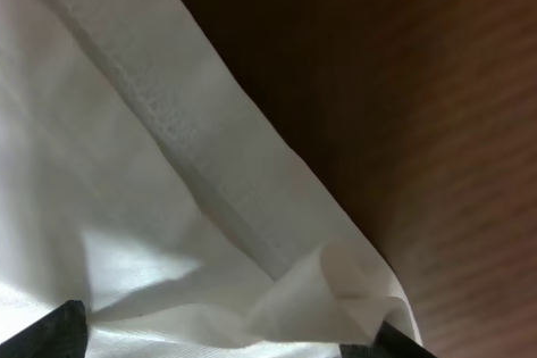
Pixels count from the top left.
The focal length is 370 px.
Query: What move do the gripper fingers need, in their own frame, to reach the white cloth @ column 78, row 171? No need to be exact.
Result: Left: 3cm / up: 4cm / forward: 1cm.
